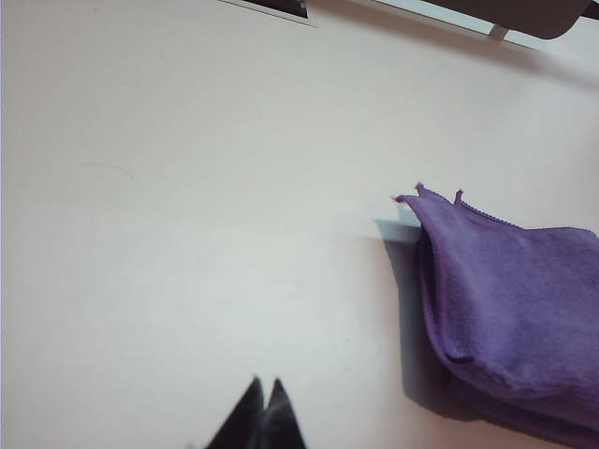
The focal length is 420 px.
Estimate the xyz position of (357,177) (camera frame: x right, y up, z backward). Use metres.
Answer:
(0.037, 0.036, -0.313)

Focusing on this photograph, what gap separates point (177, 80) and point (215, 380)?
0.240m

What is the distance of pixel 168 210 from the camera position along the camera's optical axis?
0.240 metres

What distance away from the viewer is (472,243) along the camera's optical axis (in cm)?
26.7

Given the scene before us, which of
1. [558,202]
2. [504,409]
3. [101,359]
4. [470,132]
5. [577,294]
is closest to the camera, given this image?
[101,359]

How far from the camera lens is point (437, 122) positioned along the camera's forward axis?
41.1cm

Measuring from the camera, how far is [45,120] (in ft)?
0.854

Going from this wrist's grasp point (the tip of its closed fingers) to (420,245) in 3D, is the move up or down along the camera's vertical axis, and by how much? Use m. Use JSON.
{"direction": "up", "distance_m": 0.026}

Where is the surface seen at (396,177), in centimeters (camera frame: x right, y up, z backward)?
(6.9, 3.7, -32.8)

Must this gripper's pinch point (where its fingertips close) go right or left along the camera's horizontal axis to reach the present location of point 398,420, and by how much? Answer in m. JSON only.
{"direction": "right", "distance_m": 0.051}

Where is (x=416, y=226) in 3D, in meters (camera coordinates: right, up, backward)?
(0.076, -0.001, -0.293)

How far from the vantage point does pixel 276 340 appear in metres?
0.204

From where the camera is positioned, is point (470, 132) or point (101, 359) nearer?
point (101, 359)

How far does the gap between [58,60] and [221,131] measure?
12.7 cm

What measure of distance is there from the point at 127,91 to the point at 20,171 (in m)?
0.104

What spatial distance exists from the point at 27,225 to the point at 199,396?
0.392 feet

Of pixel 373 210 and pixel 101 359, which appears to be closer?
pixel 101 359

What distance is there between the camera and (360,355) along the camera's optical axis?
0.212 metres

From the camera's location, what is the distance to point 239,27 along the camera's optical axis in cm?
42.7

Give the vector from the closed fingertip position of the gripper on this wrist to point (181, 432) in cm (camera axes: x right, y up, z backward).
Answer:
(-4.0, -4.3, -7.1)

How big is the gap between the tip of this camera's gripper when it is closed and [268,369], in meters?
0.103

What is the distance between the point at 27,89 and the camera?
0.274 metres

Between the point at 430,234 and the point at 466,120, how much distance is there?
24.9 cm

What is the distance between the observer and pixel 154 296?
0.201 m

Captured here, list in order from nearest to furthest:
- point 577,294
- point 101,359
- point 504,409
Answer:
1. point 101,359
2. point 504,409
3. point 577,294

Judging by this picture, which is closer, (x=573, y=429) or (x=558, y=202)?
(x=573, y=429)

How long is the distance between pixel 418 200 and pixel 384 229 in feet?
0.115
